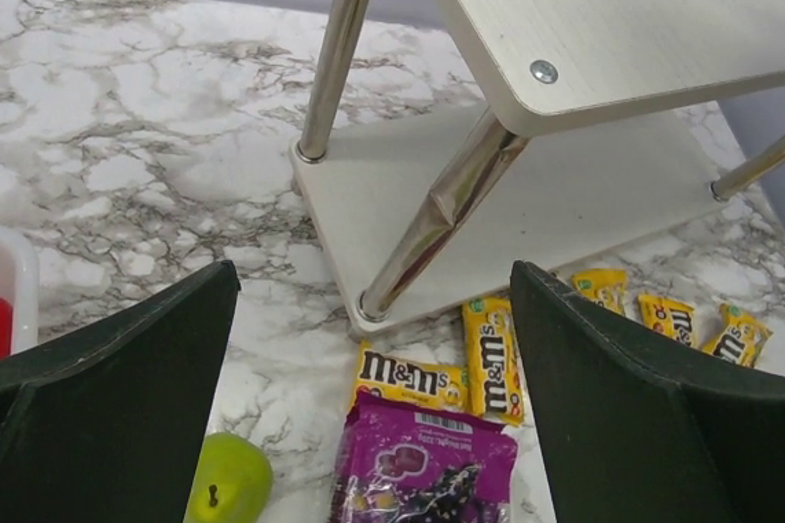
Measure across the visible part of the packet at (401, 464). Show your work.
Real size ≈ 13.4 cm
Edge pixels: (336, 461), (511, 471)
Size in pixels = √((511 − 336)² + (471 − 461)²) = 175 px
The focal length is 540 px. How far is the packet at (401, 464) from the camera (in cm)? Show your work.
Depth = focal length × real size ÷ size in pixels = 540 × 13.4 ÷ 175 = 41.3 cm
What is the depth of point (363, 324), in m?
0.442
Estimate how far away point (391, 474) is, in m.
0.387
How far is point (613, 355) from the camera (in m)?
0.084
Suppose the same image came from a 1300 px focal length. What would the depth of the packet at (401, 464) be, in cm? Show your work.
Depth = focal length × real size ÷ size in pixels = 1300 × 13.4 ÷ 175 = 99.5 cm
